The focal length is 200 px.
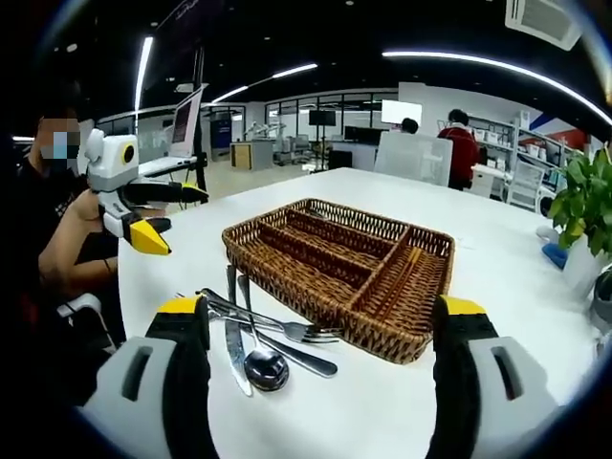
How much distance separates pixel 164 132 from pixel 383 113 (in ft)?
18.136

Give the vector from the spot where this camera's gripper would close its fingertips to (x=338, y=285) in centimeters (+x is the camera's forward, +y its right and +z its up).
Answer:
(15.2, 2.1, -4.8)

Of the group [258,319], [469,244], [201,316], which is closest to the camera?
[201,316]

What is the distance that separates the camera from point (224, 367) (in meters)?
0.150

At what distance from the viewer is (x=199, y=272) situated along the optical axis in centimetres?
29.6

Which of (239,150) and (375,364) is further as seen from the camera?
(239,150)

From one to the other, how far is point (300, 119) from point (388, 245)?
5.630 metres

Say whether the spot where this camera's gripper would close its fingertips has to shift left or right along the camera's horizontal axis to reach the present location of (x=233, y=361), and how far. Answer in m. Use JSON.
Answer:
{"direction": "left", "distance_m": 0.099}

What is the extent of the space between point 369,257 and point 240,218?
34.1 centimetres

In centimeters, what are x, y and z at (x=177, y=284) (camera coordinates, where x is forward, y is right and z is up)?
(25.9, -22.8, -11.6)

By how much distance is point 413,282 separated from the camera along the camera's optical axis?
10.95 inches

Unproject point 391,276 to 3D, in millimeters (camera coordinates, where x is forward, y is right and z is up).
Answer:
(292, 117, -98)

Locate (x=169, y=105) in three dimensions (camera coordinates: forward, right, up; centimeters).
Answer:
(402.4, -420.2, 309.6)

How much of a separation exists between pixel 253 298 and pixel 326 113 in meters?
3.733

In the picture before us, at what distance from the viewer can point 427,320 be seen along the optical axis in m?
0.204

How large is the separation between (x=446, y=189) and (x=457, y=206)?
0.784 feet

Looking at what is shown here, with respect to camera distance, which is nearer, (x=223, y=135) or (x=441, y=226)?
(x=441, y=226)

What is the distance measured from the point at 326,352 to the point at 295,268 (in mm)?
156

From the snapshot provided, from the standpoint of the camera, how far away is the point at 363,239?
34.3 cm

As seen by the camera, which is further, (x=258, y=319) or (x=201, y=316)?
(x=258, y=319)

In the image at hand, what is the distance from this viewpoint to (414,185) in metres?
0.859

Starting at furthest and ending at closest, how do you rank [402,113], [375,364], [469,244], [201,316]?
[402,113], [469,244], [375,364], [201,316]

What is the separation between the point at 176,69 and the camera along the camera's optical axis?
2.633 meters

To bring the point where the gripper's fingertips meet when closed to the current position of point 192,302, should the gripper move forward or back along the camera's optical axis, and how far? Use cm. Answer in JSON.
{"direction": "back", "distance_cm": 4.4}

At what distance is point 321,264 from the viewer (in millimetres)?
304

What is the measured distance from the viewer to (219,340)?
0.596 ft

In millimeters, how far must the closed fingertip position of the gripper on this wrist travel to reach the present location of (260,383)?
107
